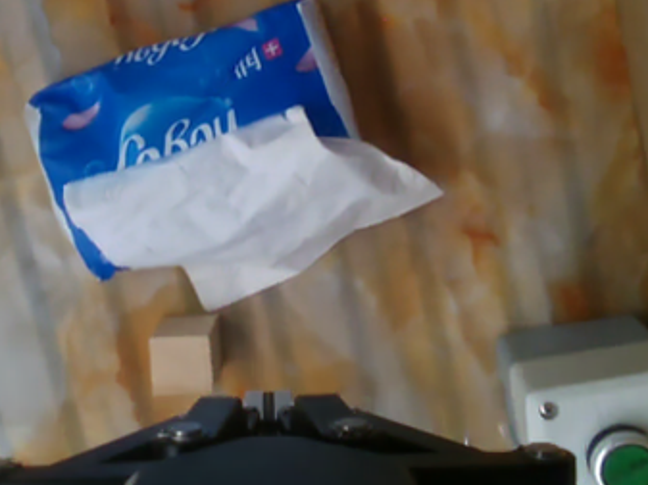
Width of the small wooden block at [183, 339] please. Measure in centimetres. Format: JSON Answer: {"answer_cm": 3.4}
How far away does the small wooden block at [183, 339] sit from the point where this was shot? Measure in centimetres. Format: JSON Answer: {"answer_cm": 42.2}
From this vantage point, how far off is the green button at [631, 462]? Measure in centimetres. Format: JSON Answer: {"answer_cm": 36.3}
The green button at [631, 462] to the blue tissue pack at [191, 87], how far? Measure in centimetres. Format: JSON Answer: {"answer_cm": 24.5}
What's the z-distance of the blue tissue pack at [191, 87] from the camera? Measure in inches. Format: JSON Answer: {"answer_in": 15.3}
